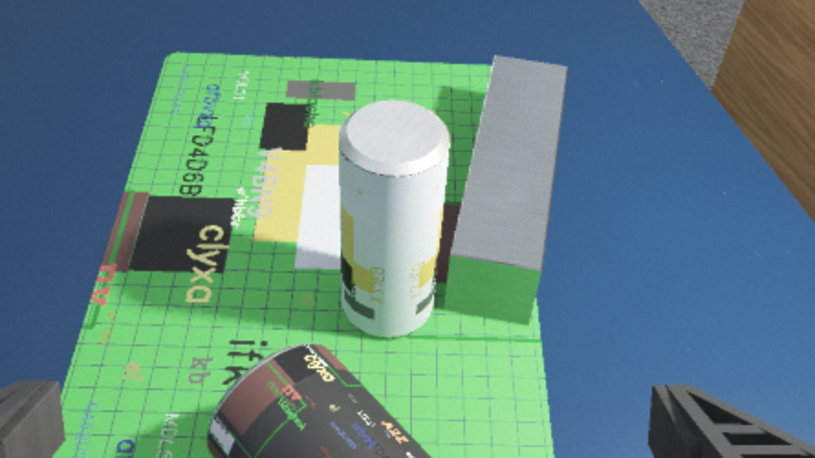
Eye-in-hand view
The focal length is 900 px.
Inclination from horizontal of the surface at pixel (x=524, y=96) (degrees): 0 deg
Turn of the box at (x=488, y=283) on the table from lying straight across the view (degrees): 79 deg
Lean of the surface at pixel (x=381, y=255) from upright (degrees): 0 deg
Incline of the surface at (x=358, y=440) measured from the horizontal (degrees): 10 deg
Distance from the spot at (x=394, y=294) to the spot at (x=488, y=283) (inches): 2.2in
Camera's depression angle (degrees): 47 deg
